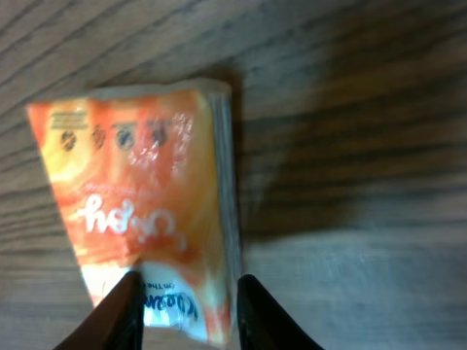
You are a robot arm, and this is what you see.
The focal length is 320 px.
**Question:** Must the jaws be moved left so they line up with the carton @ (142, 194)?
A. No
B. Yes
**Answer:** B.

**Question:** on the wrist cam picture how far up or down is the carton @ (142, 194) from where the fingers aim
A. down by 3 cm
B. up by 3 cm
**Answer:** B.

